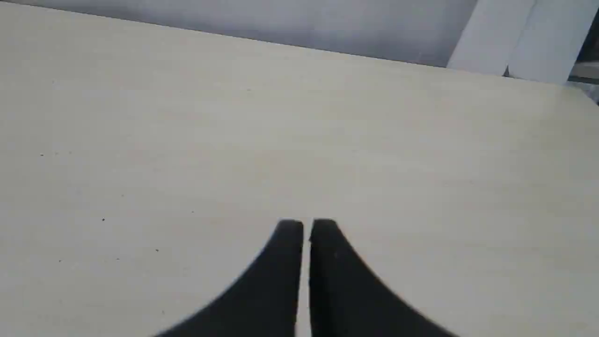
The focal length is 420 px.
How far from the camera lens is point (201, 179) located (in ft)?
1.258

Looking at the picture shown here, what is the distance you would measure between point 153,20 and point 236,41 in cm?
15.4

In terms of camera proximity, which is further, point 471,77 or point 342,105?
point 471,77

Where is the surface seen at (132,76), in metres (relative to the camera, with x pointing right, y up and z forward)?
(-0.205, 0.101, 0.514)

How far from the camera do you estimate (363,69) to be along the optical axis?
65.7cm

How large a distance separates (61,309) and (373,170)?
29.8 cm

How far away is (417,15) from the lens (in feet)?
2.289

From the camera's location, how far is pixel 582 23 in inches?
27.45

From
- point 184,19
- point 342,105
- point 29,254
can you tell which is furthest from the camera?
point 184,19

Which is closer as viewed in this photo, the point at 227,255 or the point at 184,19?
the point at 227,255

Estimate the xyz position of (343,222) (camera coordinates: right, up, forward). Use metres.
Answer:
(0.038, -0.056, 0.367)

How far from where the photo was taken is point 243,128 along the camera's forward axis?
1.515 ft

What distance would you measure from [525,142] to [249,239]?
405 mm

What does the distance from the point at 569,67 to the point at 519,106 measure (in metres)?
0.193

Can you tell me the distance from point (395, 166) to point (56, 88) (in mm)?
381

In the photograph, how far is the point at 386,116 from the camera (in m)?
0.543

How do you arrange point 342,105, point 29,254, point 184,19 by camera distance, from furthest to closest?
point 184,19
point 342,105
point 29,254

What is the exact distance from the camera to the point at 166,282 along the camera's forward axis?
0.290m

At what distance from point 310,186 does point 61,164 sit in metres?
0.221

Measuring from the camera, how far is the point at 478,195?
43.5 centimetres

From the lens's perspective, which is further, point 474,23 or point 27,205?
point 474,23

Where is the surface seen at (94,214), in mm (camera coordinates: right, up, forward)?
(-160, -44, 328)

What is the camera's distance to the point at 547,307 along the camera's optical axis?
0.328m
